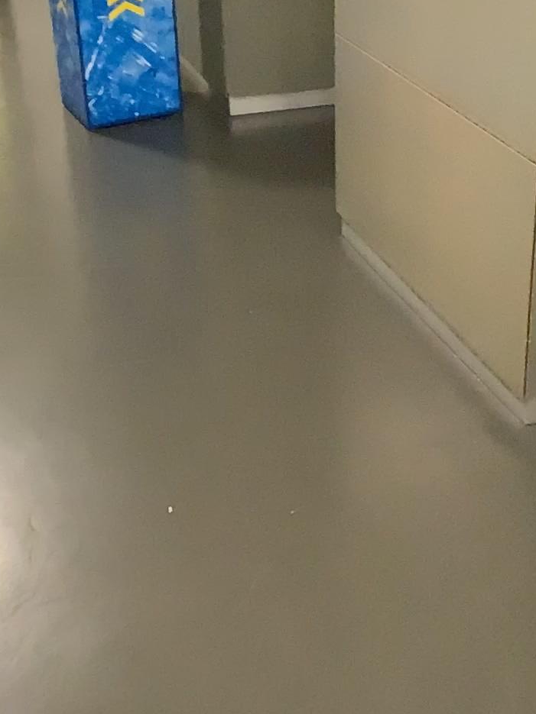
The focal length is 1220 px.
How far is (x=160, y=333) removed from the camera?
2.94 meters

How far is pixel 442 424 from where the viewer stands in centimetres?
256

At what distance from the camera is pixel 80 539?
2.28m

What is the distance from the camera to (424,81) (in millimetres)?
2645

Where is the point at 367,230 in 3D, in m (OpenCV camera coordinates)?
(0.26, -0.34, 3.23)

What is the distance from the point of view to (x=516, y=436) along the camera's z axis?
252 centimetres

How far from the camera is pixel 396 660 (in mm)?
1989

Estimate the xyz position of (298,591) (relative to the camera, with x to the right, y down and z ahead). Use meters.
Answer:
(0.05, 0.40, 2.13)

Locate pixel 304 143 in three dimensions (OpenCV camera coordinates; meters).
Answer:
(0.12, -0.72, 4.10)

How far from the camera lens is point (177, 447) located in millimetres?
2525

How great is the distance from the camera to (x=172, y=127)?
4264mm

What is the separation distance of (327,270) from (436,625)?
52.8 inches

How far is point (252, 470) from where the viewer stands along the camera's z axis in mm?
2448
